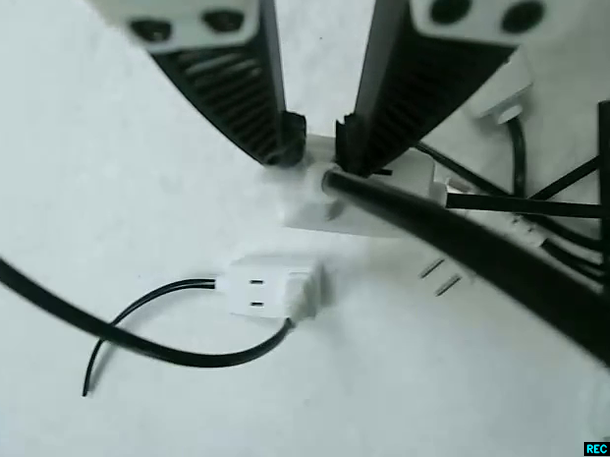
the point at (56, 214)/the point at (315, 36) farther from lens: point at (56, 214)
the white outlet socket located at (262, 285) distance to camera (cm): 23
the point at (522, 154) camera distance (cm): 22
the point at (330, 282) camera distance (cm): 25
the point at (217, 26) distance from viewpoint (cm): 8
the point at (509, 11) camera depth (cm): 7
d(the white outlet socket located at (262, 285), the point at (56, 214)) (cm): 13
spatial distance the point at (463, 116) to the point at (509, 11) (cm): 16
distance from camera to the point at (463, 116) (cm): 22
